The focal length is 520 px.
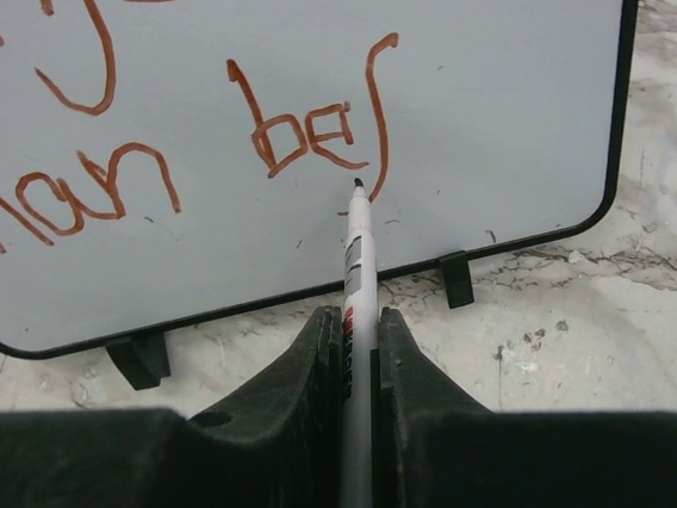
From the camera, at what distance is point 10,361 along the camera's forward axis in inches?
11.34

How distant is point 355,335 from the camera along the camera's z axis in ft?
0.44

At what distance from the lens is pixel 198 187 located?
0.21 m

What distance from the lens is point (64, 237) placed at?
0.737ft

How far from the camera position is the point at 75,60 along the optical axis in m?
0.18

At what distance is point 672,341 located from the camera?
0.800 feet

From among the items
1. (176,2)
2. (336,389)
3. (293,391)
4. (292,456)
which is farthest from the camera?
(176,2)

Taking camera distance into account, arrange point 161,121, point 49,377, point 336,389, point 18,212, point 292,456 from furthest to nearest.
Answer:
1. point 49,377
2. point 18,212
3. point 161,121
4. point 336,389
5. point 292,456

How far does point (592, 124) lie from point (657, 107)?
0.11 metres

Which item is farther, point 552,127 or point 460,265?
point 460,265

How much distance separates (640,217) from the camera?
0.26 m

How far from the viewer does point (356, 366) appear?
0.408 ft

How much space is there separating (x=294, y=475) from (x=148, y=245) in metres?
0.18

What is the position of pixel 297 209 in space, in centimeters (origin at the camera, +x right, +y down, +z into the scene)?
(-1.7, -1.9, 22.2)

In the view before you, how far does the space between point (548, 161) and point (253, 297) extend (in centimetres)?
14.7

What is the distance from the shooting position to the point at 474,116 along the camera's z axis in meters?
0.20

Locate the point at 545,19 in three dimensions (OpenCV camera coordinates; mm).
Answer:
(73, -83, 177)

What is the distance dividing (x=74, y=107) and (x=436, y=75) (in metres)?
0.13

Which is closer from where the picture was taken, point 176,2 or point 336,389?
point 336,389

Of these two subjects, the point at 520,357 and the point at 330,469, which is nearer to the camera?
the point at 330,469

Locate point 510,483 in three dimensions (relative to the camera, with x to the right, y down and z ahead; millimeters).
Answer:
(10, 14, 30)

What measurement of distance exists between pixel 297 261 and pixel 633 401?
0.18m

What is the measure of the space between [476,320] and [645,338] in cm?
8.5
